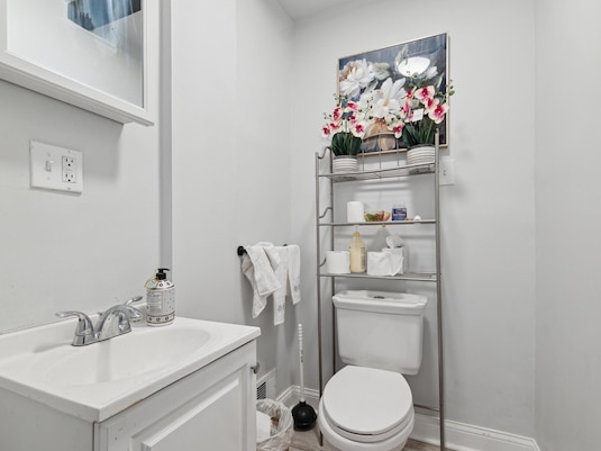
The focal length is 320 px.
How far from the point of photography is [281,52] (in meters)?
1.97

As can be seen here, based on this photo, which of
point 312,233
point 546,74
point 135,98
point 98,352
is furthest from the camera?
point 312,233

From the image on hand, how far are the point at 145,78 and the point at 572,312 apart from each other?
5.42 ft

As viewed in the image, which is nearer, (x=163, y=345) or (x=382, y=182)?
(x=163, y=345)

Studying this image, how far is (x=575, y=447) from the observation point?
1046mm

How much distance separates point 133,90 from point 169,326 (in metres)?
0.78

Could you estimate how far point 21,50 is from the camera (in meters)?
0.80

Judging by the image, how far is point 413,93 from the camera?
5.28ft

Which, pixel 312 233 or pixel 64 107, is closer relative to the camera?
pixel 64 107

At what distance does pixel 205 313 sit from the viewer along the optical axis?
133cm

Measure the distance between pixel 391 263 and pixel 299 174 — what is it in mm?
815

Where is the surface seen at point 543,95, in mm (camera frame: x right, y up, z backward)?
(1060, 568, -1391)

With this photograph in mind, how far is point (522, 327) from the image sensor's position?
4.98 ft

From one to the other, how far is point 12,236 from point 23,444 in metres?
0.47

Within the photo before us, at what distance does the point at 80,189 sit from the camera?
96 cm

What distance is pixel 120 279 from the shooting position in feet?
3.53

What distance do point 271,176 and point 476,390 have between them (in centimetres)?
156

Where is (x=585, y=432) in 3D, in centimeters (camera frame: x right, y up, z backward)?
(87, -63, -97)

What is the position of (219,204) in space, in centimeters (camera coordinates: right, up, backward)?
(-36, 9, -143)

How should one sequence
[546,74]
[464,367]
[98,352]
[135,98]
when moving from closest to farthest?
[98,352], [135,98], [546,74], [464,367]

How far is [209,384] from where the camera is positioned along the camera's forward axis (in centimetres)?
81

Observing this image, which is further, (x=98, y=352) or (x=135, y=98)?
(x=135, y=98)

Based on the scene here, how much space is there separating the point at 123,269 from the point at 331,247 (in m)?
1.13
